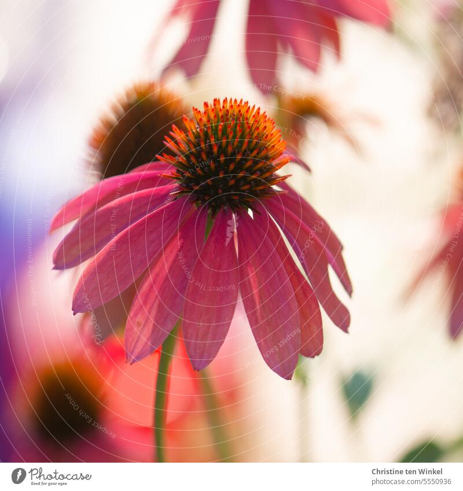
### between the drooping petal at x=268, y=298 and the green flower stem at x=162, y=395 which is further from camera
the green flower stem

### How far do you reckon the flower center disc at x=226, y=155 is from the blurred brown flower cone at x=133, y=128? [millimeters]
roughly 36 millimeters

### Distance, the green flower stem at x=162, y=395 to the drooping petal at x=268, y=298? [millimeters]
roughly 52 millimeters

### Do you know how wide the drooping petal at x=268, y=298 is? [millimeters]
roughly 12 millimeters

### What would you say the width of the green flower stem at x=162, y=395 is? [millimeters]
roughly 3 millimeters

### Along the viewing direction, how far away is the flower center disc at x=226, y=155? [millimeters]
roughly 180 millimeters

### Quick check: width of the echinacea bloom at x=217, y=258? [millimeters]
roughly 73 millimeters

